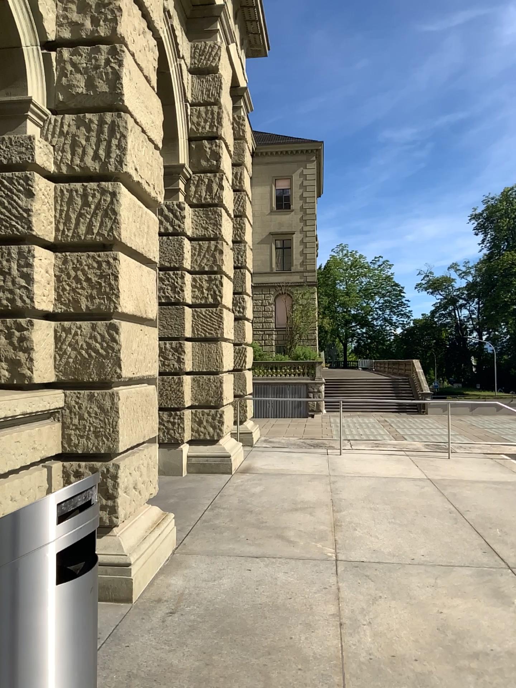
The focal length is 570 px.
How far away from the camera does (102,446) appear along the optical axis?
411 centimetres

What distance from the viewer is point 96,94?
167 inches

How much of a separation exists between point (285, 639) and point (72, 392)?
217cm

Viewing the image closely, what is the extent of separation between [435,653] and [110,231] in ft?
11.2

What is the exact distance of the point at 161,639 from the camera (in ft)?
11.0

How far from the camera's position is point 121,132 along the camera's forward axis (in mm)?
4215

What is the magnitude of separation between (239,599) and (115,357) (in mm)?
1890

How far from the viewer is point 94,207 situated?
4.21 meters

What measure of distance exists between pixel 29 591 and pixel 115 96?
3611 mm

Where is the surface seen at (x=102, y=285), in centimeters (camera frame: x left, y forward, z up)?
(113, 417, 38)

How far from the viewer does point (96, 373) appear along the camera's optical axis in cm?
417

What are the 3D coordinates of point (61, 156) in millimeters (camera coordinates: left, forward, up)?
(1433, 4203, 1327)

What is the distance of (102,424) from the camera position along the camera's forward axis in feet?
13.4

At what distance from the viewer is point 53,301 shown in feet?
13.5

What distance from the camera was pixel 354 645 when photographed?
3281 mm

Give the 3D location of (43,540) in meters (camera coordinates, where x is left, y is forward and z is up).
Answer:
(0.64, 1.71, -0.61)
